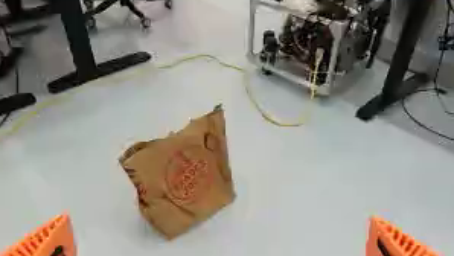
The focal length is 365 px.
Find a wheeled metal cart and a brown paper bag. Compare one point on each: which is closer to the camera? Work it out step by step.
Wheeled metal cart: at (305, 46), depth ≈ 178.0 cm
Brown paper bag: at (183, 173), depth ≈ 115.6 cm
Depths: 115.6 < 178.0
Answer: brown paper bag
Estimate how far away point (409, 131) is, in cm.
160.1
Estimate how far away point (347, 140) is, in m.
1.553
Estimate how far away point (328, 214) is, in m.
1.263
